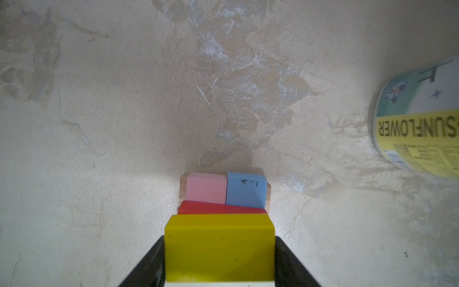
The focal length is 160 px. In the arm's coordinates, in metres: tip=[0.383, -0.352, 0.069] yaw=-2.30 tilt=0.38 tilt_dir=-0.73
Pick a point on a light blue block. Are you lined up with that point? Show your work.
Light blue block: pixel (246, 190)
Where the gripper would land: (219, 231)
Gap right in the image ≈ 0.020 m
Gap up in the image ≈ 0.014 m
Image right, in the arm's axes = (cos(yaw), sin(yaw)) = (cos(-2.30), sin(-2.30)) = (-0.666, -0.746)
Image up, in the arm's axes = (-sin(yaw), cos(yaw)) = (0.746, -0.666)
Move = gap right · image right + gap up · image up = 0.020 · (-0.666, -0.746) + 0.014 · (0.746, -0.666) = (-0.003, -0.024) m
Goal = tip + move = (0.383, -0.352) + (-0.003, -0.024) = (0.380, -0.376) m
Distance to move = √((-0.003)² + (-0.024)²) = 0.024 m
Lined up (within 0.02 m)? 0.024 ≥ 0.02, so no
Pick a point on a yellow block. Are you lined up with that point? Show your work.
Yellow block: pixel (219, 246)
Where the gripper would land: (219, 231)
Gap right in the image ≈ 0.000 m
Gap up in the image ≈ -0.003 m
Image right, in the arm's axes = (cos(yaw), sin(yaw)) = (cos(-2.30), sin(-2.30)) = (-0.666, -0.746)
Image up, in the arm's axes = (-sin(yaw), cos(yaw)) = (0.746, -0.666)
Move = gap right · image right + gap up · image up = 0.000 · (-0.666, -0.746) + (-0.003) · (0.746, -0.666) = (-0.002, 0.002) m
Goal = tip + move = (0.383, -0.352) + (-0.002, 0.002) = (0.381, -0.350) m
Distance to move = √((-0.002)² + 0.002²) = 0.003 m
Lined up (within 0.02 m)? 0.003 < 0.02, so yes
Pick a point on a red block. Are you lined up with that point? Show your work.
Red block: pixel (220, 210)
Where the gripper would land: (219, 231)
Gap right in the image ≈ 0.001 m
Gap up in the image ≈ 0.005 m
Image right, in the arm's axes = (cos(yaw), sin(yaw)) = (cos(-2.30), sin(-2.30)) = (-0.666, -0.746)
Image up, in the arm's axes = (-sin(yaw), cos(yaw)) = (0.746, -0.666)
Move = gap right · image right + gap up · image up = 0.001 · (-0.666, -0.746) + 0.005 · (0.746, -0.666) = (0.003, -0.004) m
Goal = tip + move = (0.383, -0.352) + (0.003, -0.004) = (0.386, -0.356) m
Distance to move = √(0.003² + (-0.004)²) = 0.005 m
Lined up (within 0.02 m)? 0.005 < 0.02, so yes
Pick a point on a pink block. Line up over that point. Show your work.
Pink block: pixel (206, 188)
Where the gripper would land: (219, 231)
Gap right in the image ≈ -0.010 m
Gap up in the image ≈ 0.015 m
Image right, in the arm's axes = (cos(yaw), sin(yaw)) = (cos(-2.30), sin(-2.30)) = (-0.666, -0.746)
Image up, in the arm's axes = (-sin(yaw), cos(yaw)) = (0.746, -0.666)
Move = gap right · image right + gap up · image up = -0.010 · (-0.666, -0.746) + 0.015 · (0.746, -0.666) = (0.018, -0.003) m
Goal = tip + move = (0.383, -0.352) + (0.018, -0.003) = (0.401, -0.355) m
Distance to move = √(0.018² + (-0.003)²) = 0.018 m
Lined up before the move (within 0.02 m)? 0.018 < 0.02, so yes
